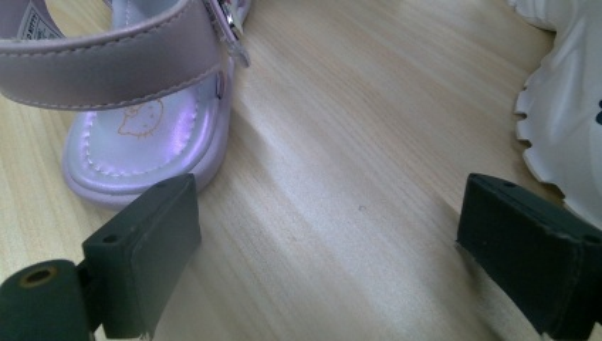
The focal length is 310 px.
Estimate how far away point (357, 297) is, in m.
0.092
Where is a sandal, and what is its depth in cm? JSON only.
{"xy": [141, 74], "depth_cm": 6.8}
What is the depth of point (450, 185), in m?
0.109
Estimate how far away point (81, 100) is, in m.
0.068
